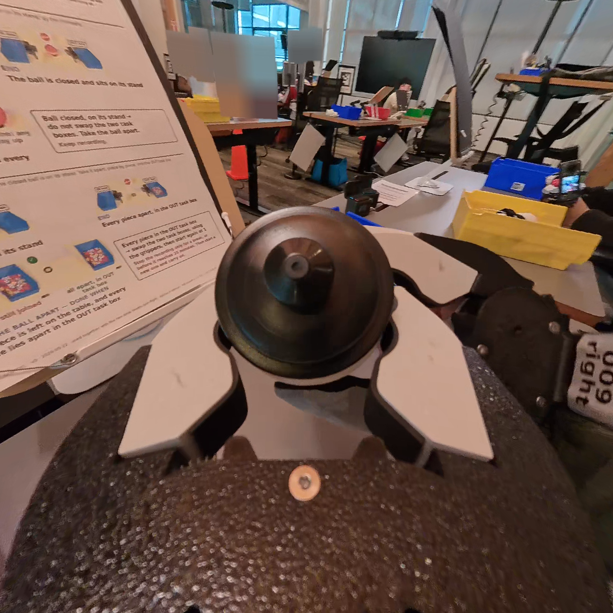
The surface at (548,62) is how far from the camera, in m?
The surface at (548,62) sits about 2.454 meters away.

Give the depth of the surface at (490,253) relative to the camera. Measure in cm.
The camera is 14.1 centimeters from the surface at (490,253).

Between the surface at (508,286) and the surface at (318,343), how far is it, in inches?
roughly 4.8 inches

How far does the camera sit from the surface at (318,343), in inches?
It's about 3.4 inches away.

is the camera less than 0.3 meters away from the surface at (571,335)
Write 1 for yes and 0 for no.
1

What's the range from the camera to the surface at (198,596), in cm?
Estimated at 3.7 centimeters.

